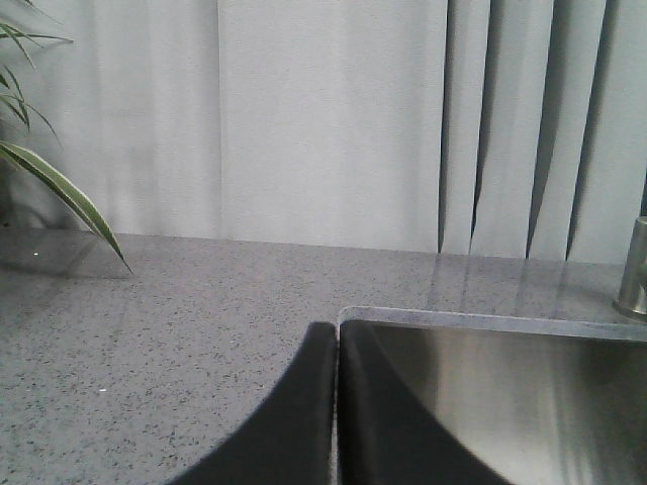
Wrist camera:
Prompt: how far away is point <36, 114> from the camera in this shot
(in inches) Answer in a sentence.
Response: Along the camera's viewing axis, point <36, 114> is 24.5 inches out.

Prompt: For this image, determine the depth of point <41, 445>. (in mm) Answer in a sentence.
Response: From where the picture was taken, point <41, 445> is about 279 millimetres away.

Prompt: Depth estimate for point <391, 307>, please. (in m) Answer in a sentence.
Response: Point <391, 307> is at a depth of 0.468 metres.

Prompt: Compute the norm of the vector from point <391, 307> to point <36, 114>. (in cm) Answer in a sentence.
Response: The distance separating point <391, 307> and point <36, 114> is roughly 49.2 centimetres.

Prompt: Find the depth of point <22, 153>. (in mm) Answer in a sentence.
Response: The estimated depth of point <22, 153> from the camera is 452 millimetres.

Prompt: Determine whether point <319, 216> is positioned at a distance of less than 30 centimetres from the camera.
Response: no

